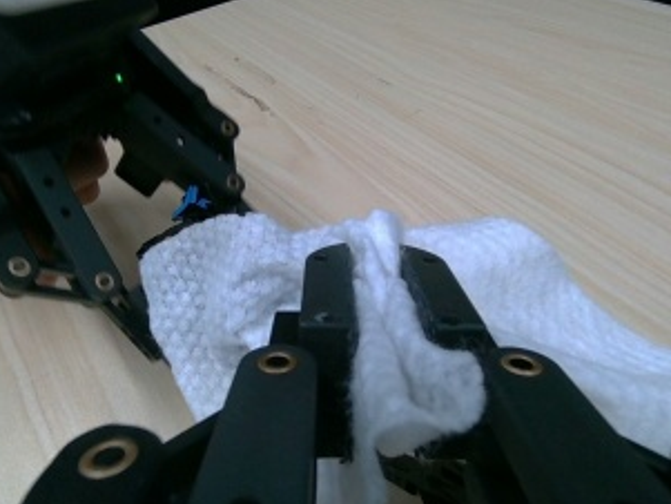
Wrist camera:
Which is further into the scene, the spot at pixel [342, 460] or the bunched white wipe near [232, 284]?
The bunched white wipe near [232, 284]
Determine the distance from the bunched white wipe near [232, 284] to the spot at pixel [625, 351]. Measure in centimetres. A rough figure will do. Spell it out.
Twelve centimetres
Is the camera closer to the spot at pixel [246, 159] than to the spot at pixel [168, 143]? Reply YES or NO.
NO
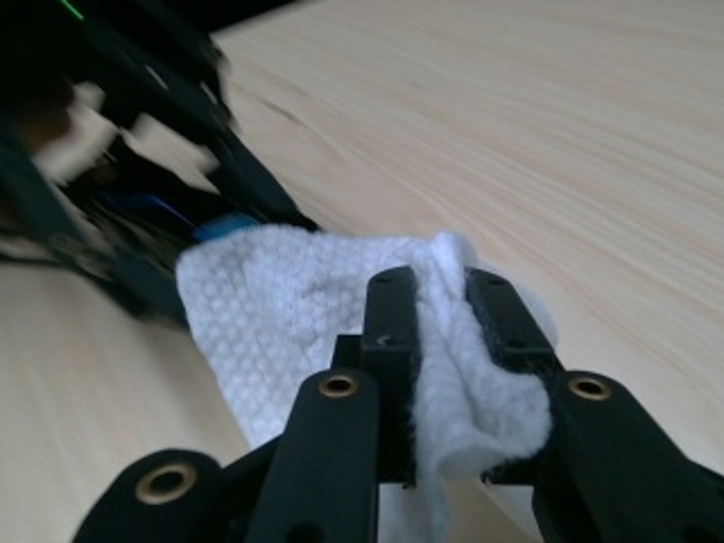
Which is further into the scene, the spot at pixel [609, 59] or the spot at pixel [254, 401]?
The spot at pixel [609, 59]
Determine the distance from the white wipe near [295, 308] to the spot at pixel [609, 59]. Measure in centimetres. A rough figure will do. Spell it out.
Thirty-one centimetres
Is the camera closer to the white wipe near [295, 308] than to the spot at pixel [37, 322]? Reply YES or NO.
YES
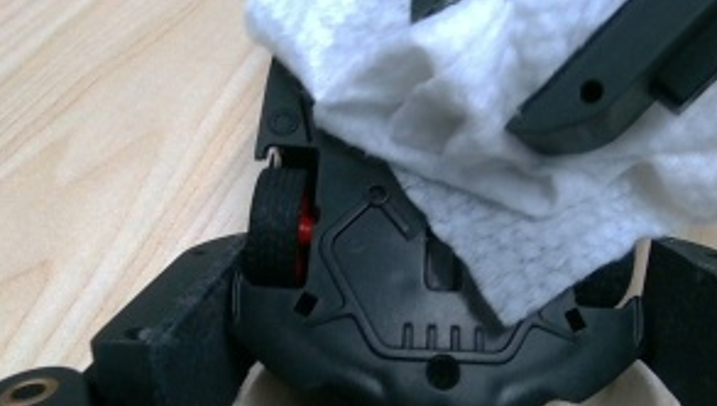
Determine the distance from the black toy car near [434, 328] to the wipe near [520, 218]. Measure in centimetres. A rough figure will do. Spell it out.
Two centimetres
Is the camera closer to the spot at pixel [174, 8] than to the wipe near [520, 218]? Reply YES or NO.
NO
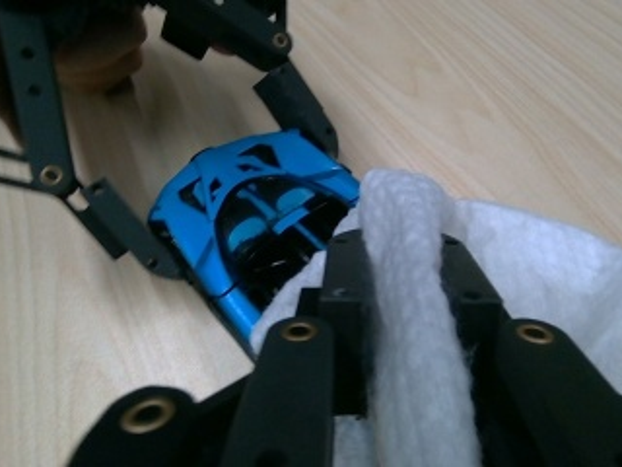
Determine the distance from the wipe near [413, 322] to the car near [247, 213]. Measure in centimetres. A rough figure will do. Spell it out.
Eight centimetres
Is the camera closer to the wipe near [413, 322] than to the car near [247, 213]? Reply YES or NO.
YES
